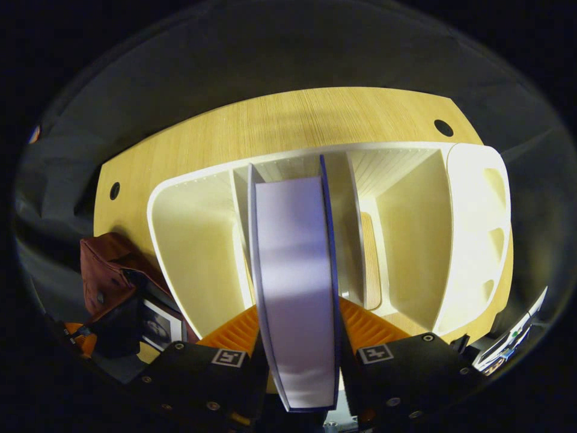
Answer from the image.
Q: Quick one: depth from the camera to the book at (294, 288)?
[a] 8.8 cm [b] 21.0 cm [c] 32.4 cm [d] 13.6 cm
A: a
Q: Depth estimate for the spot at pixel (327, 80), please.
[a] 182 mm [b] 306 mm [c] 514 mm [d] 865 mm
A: b
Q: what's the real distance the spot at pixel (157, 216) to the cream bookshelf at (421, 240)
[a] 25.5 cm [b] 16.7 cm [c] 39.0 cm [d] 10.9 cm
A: a
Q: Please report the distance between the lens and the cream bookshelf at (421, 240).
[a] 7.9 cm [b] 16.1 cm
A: b
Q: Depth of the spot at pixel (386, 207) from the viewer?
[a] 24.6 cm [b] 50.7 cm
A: a
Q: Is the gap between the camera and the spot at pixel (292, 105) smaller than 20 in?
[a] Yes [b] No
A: a
